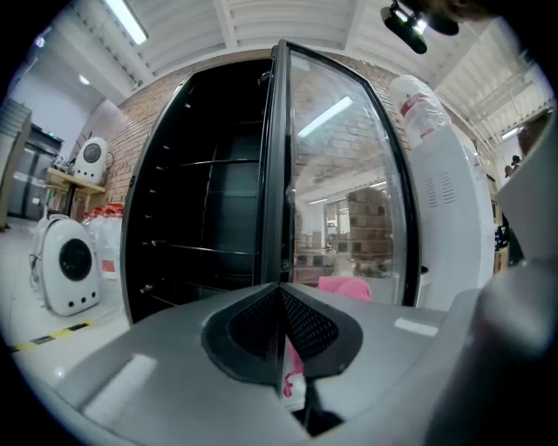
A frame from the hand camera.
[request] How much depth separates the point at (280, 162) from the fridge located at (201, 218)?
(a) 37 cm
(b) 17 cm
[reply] a
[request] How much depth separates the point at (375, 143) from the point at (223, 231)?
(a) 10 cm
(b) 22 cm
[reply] b
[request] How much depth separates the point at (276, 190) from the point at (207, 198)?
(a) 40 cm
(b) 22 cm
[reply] a
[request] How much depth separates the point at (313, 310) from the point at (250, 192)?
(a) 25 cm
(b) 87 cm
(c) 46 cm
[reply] c
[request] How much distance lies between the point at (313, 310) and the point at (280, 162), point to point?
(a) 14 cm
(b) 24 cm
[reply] a
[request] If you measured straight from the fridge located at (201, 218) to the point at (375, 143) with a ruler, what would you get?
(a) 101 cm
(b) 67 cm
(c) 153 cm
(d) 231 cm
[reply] b
